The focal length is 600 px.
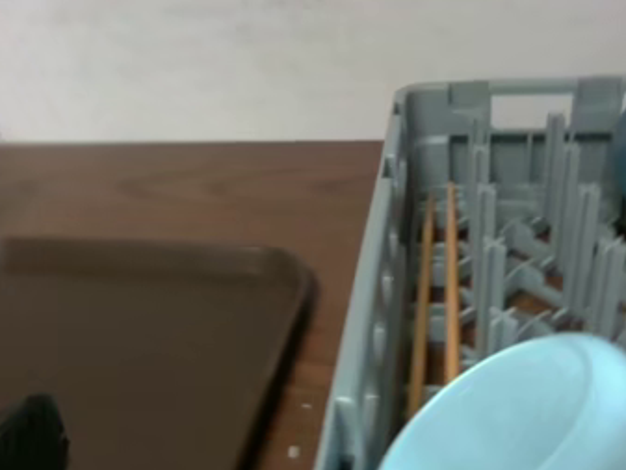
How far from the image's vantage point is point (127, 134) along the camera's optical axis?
688 millimetres

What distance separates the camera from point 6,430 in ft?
0.28

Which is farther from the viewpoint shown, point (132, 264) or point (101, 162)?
point (101, 162)

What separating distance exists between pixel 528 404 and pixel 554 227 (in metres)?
0.23

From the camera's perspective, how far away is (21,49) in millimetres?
660

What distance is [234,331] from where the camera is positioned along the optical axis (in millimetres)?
386

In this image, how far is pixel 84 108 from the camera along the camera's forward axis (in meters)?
0.68

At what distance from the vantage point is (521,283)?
368 millimetres

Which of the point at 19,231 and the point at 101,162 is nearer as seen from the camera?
the point at 19,231

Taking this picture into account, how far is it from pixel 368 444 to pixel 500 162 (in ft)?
1.06

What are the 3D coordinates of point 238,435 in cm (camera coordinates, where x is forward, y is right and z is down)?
(30.9, -3.7, 10.1)

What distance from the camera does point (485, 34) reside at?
0.54 m

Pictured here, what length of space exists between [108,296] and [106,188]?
19.0 centimetres

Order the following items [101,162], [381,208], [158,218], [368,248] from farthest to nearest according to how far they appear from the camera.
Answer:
[101,162], [158,218], [381,208], [368,248]

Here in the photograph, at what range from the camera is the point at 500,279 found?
28.2 centimetres

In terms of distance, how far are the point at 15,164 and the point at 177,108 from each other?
7.38 inches

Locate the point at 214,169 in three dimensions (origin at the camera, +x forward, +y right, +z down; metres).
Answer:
(0.606, -0.097, -0.065)
